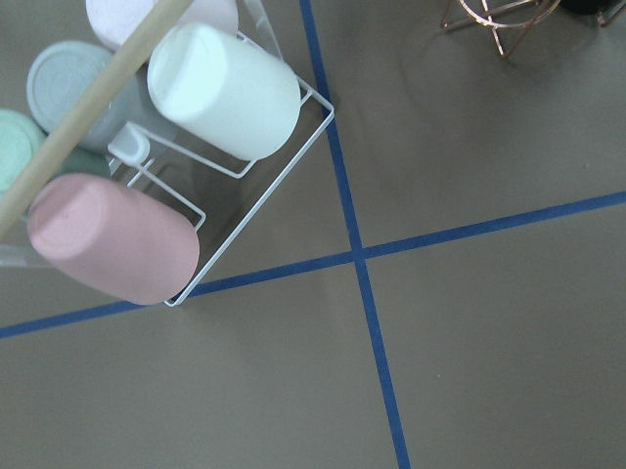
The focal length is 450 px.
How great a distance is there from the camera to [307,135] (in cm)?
41.2

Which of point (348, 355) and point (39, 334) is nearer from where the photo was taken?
point (348, 355)

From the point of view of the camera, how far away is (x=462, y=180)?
1.308 feet

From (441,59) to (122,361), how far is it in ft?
1.303

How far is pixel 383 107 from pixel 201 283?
0.229 m

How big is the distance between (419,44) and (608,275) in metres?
0.258

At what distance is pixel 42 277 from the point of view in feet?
1.402

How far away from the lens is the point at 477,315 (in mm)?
390

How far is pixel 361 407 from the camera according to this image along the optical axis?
0.394 m

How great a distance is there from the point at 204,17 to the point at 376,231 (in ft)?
0.706

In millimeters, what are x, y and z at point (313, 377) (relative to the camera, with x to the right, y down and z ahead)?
(0, 123, 399)

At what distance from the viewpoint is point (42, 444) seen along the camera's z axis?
0.418 metres

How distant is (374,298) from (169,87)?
238 millimetres

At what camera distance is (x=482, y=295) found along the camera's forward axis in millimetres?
391

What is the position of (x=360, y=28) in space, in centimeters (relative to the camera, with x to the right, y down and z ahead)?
(4.3, -19.0, 41.5)

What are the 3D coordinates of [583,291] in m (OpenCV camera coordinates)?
(0.228, 0.046, 0.384)

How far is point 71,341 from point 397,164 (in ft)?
1.115

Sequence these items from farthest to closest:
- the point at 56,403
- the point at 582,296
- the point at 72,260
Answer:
the point at 56,403
the point at 582,296
the point at 72,260

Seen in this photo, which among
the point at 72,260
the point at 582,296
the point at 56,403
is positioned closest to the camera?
the point at 72,260

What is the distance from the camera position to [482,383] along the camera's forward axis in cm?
38.6

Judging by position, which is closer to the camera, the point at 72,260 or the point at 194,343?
the point at 72,260

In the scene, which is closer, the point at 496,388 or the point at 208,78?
the point at 208,78

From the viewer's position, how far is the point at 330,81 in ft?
1.359
